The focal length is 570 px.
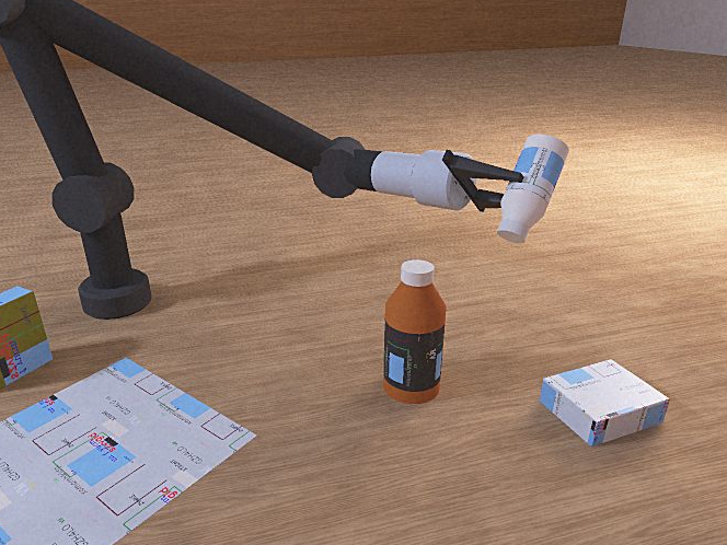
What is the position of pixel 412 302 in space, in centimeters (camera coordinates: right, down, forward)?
(4.4, 2.8, 52.5)

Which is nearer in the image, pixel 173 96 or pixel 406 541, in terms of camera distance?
pixel 406 541

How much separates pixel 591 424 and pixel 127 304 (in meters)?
0.542

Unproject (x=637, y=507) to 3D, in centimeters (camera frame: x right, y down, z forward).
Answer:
(21.4, 18.3, 45.3)

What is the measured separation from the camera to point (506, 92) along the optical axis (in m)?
2.345

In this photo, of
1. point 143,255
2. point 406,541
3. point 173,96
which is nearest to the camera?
point 406,541

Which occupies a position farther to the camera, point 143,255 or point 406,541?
point 143,255

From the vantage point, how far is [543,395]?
562 millimetres

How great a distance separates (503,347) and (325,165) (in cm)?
31.6

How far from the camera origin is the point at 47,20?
58.8 centimetres

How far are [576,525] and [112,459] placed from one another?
386mm

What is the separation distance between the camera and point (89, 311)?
2.305 ft

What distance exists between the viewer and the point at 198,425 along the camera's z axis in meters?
0.530

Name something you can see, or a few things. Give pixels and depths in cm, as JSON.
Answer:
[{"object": "box", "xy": [2, 338], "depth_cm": 56.7}, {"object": "bottle", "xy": [414, 336], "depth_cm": 53.0}]

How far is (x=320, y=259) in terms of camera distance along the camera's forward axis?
87.2cm

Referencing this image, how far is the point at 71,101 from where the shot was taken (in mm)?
626

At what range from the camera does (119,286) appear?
70.9cm

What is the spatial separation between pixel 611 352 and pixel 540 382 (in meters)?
0.109
